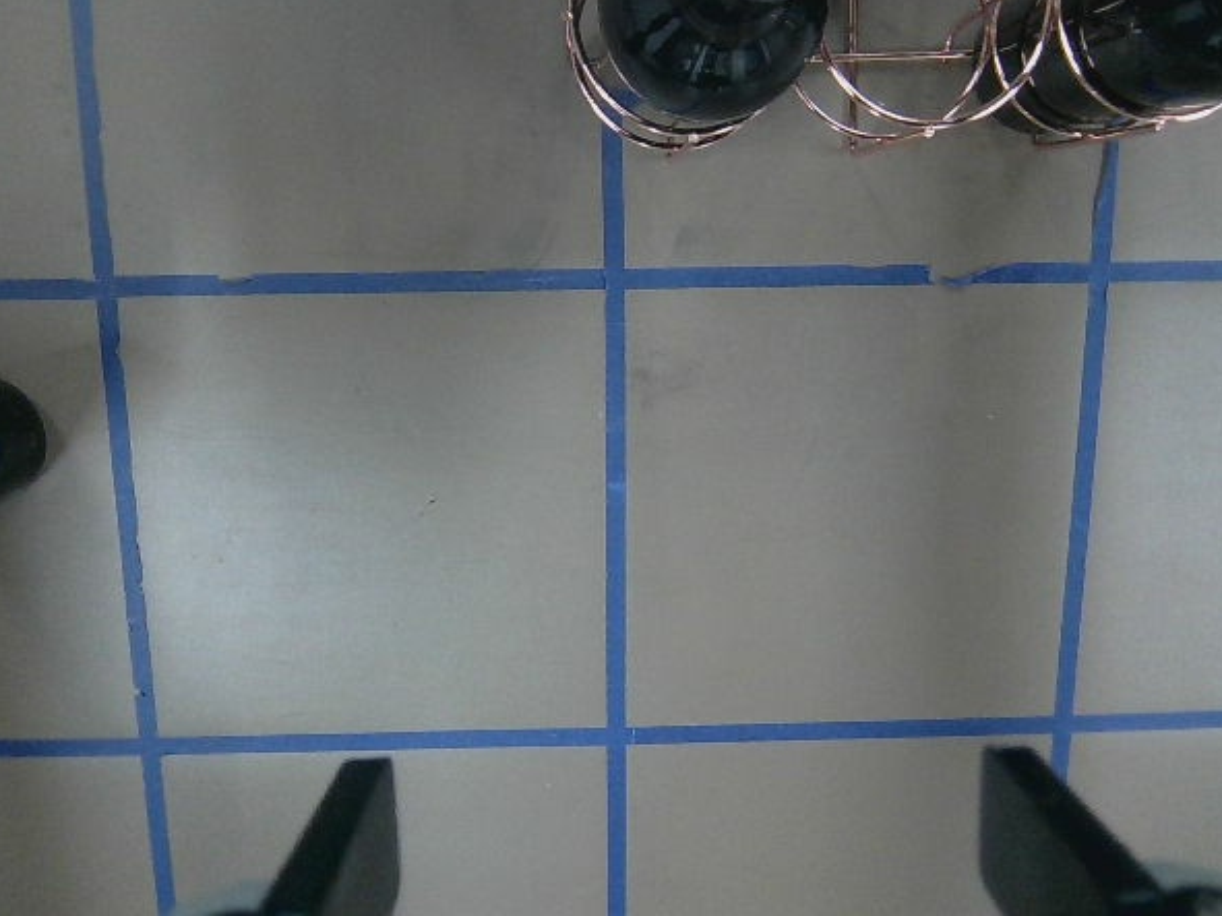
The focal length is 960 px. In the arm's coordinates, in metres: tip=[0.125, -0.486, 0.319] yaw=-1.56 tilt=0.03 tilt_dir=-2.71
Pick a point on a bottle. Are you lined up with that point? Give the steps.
Bottle: at (714, 7)
Where the gripper would land: (627, 458)
Offset right in the image: about 0.019 m
Offset up in the image: about 0.156 m
Image right, in the arm's axes = (cos(yaw), sin(yaw)) = (cos(-1.56), sin(-1.56)) = (0.011, -1.000)
Image up, in the arm's axes = (-sin(yaw), cos(yaw)) = (1.000, 0.011)
Move = offset right * image right + offset up * image up = 0.019 * (0.011, -1.000) + 0.156 * (1.000, 0.011) = (0.156, -0.017) m
Target = tip + move = (0.125, -0.486) + (0.156, -0.017) = (0.281, -0.503) m
Length of the move = sqrt(0.156^2 + (-0.017)^2) = 0.157 m
Lined up (within 0.02 m)? 0.157 >= 0.02, so no
